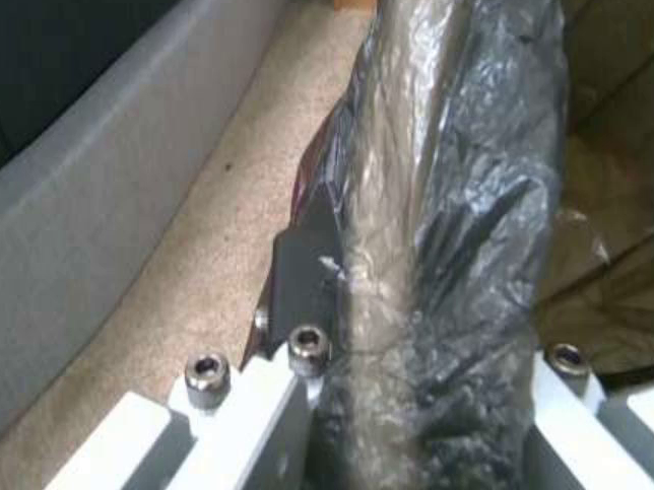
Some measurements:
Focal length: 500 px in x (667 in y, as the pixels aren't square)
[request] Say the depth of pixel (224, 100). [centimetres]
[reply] Pixel (224, 100) sits about 70.4 cm away.
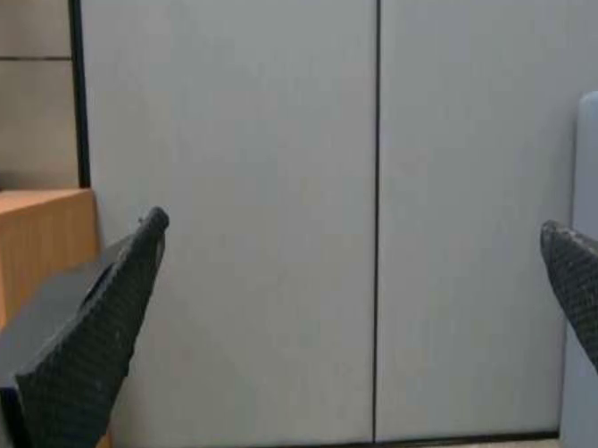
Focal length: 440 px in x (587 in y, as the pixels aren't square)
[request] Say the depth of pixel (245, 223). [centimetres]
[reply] Pixel (245, 223) sits about 82.5 cm away.
